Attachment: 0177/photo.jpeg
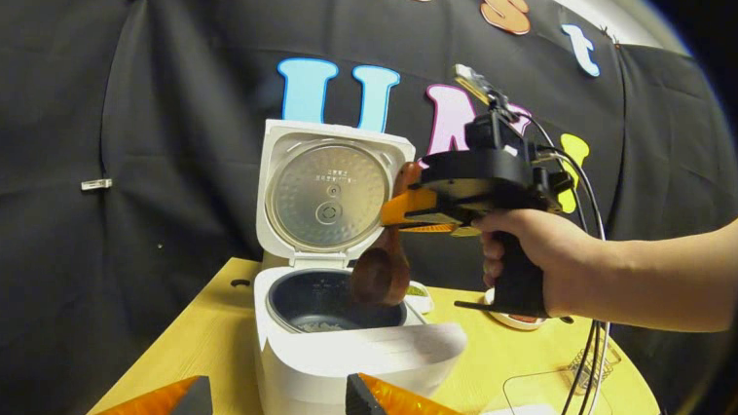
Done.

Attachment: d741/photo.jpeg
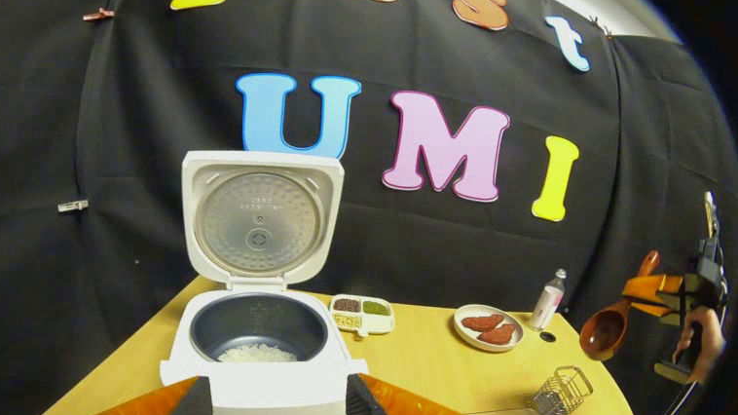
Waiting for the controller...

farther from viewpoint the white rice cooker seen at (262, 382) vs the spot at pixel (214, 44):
spot at pixel (214, 44)
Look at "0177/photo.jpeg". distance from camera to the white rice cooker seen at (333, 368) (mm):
244
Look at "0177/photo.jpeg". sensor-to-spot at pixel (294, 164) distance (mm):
443
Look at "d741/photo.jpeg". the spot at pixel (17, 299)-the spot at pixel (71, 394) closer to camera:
spot at pixel (71, 394)
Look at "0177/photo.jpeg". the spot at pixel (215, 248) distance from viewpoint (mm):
814
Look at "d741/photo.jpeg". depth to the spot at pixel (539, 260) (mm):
951
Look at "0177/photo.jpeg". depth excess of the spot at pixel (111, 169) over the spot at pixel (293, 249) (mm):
163
